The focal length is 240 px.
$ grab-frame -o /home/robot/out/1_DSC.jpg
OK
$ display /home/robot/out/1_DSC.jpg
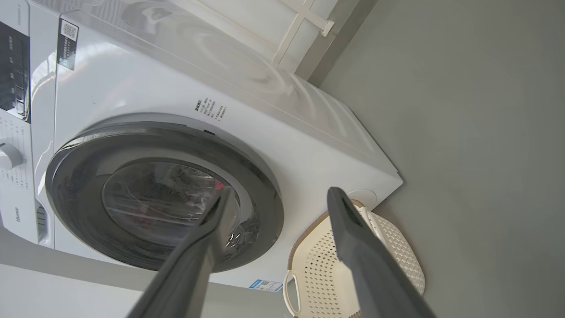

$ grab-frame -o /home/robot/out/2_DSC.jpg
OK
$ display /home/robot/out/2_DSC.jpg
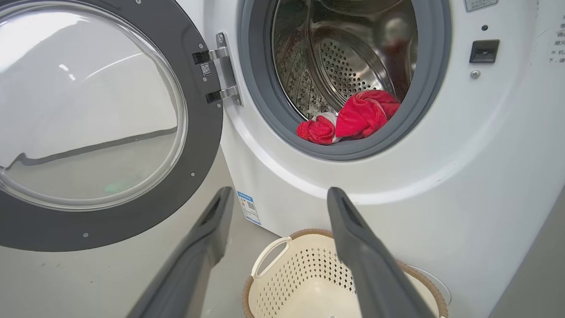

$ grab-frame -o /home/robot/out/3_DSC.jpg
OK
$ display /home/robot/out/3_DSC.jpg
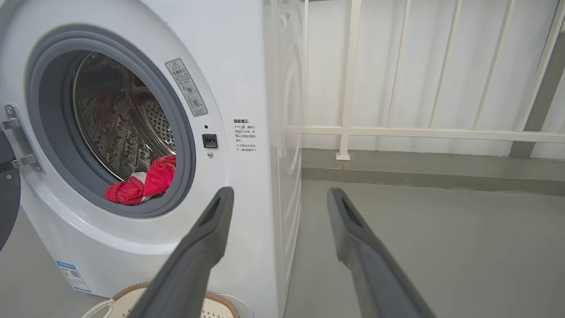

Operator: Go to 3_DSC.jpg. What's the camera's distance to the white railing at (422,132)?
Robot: About 115.3 cm
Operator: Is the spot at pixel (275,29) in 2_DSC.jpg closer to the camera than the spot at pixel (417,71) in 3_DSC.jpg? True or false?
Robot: True
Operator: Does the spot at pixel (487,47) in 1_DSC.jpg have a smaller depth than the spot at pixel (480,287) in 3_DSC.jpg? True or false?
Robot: True
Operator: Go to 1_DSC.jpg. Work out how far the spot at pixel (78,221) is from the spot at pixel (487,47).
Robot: About 94.7 cm
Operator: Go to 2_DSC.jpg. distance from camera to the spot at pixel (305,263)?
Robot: About 51.6 cm
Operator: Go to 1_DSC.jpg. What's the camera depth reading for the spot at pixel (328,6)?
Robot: About 120.5 cm
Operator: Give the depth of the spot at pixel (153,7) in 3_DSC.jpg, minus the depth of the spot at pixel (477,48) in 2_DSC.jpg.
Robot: 4.1 cm
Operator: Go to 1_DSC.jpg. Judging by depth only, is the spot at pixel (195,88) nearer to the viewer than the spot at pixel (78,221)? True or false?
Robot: True
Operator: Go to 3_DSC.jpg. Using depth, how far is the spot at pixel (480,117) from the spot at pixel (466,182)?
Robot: About 30.5 cm
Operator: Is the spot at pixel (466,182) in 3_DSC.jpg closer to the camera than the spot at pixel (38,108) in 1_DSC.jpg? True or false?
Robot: False
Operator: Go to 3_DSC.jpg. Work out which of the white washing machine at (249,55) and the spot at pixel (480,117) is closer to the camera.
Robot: The white washing machine at (249,55)
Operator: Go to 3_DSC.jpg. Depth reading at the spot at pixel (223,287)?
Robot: About 45.7 cm
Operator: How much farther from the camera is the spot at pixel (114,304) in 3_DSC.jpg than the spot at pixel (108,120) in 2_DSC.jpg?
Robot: 7.1 cm
